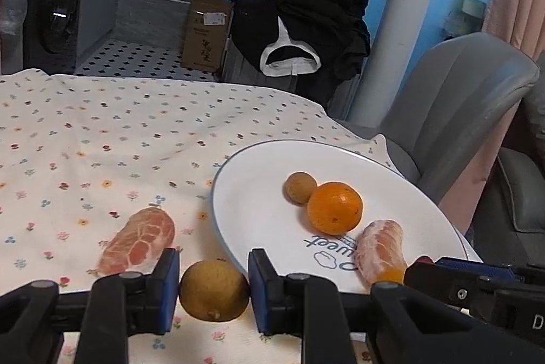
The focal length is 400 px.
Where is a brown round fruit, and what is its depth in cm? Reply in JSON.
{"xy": [213, 290], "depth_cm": 13.5}
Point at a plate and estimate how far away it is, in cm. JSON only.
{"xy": [253, 202], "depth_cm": 31.1}
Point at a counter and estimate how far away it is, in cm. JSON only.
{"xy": [4, 158], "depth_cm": 31.4}
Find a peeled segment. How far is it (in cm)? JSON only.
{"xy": [381, 252], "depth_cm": 27.4}
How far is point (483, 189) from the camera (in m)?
1.157
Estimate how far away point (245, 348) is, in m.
0.220
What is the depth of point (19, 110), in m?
0.385
